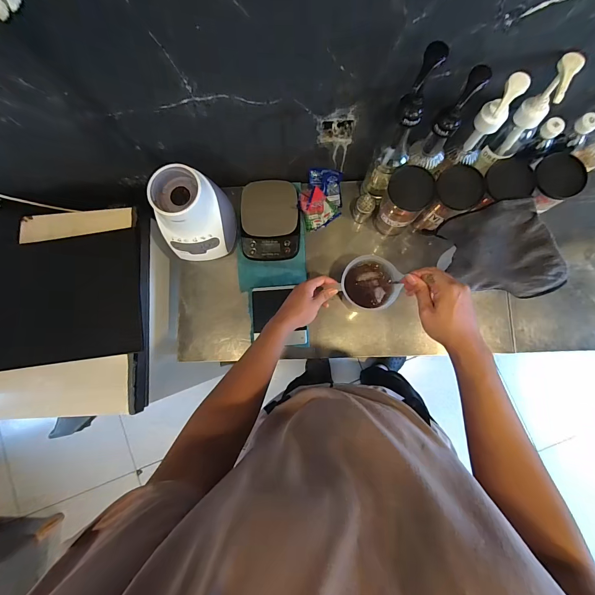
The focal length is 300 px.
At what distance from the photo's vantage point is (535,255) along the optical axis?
53.4 cm

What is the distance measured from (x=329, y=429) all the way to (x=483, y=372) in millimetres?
228

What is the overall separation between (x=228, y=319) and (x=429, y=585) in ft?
2.111

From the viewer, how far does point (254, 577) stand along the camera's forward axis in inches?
7.12

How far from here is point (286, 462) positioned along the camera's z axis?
281 mm

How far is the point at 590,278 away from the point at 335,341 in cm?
64.4

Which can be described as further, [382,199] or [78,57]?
[382,199]

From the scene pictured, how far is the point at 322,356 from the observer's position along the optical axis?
75.8 cm

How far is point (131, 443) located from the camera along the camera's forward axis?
146.2 cm

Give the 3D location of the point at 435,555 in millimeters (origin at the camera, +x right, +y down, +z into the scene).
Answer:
(94, 176, 207)

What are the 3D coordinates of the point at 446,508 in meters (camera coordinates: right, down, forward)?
(0.119, 0.168, 0.243)

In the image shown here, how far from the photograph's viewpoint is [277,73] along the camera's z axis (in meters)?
0.468

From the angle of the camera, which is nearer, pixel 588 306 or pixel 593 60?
pixel 593 60

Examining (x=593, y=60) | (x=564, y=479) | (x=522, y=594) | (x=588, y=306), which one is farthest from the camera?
(x=564, y=479)

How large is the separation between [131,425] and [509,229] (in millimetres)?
1660

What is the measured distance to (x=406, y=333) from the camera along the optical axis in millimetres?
744

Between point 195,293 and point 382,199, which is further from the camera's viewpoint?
point 195,293

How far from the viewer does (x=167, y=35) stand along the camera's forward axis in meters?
0.405

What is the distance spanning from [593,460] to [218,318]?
188.5 centimetres

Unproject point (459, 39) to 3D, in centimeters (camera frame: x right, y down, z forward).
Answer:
(22.4, -35.8, 42.0)

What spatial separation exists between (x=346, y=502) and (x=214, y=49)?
56.2 cm

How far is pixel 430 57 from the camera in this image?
0.396 metres

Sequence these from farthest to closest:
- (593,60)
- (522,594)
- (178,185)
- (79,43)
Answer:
1. (178,185)
2. (593,60)
3. (79,43)
4. (522,594)
